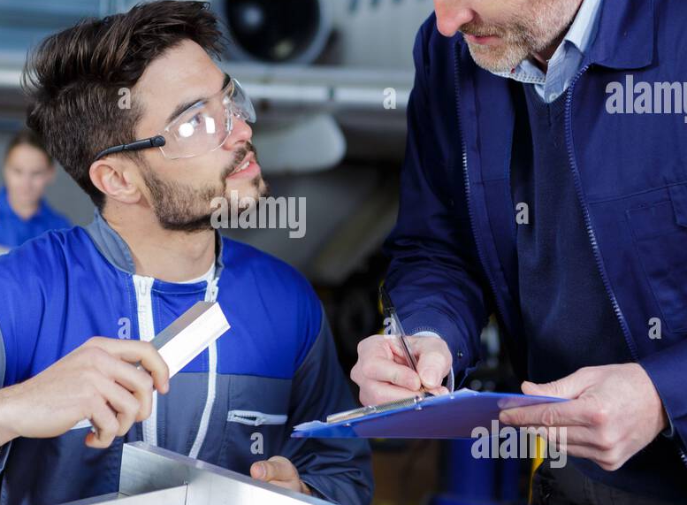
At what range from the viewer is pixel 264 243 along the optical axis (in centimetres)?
699

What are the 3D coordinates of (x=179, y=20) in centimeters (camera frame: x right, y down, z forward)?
(-24, -34, 162)

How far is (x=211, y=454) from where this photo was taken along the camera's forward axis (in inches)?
61.3

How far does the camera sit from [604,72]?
4.66 feet

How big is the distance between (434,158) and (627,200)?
38 centimetres

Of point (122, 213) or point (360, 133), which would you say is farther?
point (360, 133)

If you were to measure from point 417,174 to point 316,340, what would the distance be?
0.30m

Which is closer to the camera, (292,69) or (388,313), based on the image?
(388,313)

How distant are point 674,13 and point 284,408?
76cm

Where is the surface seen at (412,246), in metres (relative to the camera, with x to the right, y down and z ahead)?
(0.11, -0.01, 1.74)

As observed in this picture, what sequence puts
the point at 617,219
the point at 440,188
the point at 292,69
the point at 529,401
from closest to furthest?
the point at 529,401 < the point at 617,219 < the point at 440,188 < the point at 292,69

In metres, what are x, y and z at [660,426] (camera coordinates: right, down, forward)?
(0.35, 0.19, 1.24)

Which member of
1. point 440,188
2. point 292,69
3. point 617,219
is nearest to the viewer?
point 617,219

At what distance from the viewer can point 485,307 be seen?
1693mm

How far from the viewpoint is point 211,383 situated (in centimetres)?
154

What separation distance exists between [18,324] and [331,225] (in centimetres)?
575

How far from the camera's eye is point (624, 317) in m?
1.42

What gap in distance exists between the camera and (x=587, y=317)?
4.89ft

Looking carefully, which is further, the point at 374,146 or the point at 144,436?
the point at 374,146

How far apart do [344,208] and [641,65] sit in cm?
578

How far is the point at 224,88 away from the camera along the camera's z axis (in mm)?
1600

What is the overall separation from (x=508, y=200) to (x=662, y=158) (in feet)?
0.76

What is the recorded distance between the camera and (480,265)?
1.67 m
